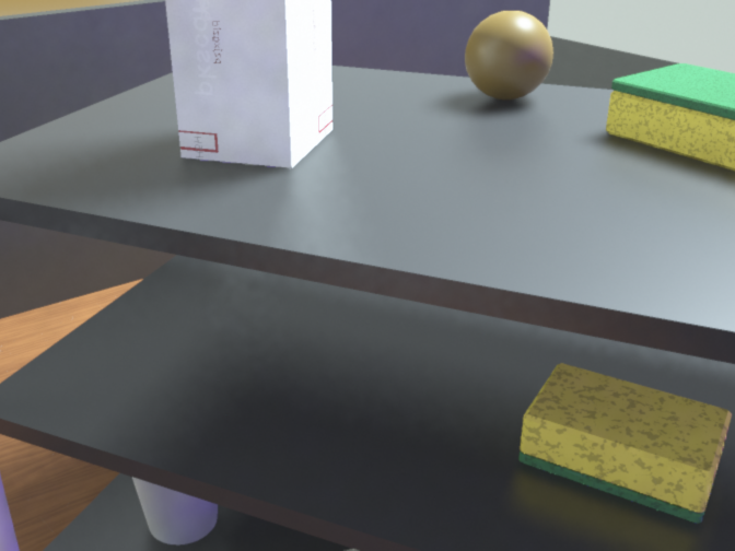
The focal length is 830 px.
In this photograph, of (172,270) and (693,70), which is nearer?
(693,70)

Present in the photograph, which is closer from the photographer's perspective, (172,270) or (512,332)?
(512,332)

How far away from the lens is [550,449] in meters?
0.44

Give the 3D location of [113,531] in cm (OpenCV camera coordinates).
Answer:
(-18.9, 19.0, 60.6)

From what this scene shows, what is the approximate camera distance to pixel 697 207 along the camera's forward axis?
39.6cm

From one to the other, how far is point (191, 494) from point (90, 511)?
221 millimetres

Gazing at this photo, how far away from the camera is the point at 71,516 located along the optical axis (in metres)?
0.64

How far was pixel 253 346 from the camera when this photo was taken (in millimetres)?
561

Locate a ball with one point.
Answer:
(509, 55)

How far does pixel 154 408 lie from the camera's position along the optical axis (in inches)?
19.56

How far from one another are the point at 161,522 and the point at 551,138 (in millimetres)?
372

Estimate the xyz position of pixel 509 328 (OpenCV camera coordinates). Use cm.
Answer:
(9.9, 3.7, 58.4)

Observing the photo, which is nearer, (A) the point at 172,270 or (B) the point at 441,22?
(A) the point at 172,270

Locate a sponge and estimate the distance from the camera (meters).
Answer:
[716, 118], 0.438 meters

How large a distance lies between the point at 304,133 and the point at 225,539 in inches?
12.45

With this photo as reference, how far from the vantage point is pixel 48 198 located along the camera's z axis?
40.4cm

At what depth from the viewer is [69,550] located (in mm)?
589

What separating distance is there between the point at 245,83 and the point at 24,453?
0.44 metres

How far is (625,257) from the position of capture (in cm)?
34.8
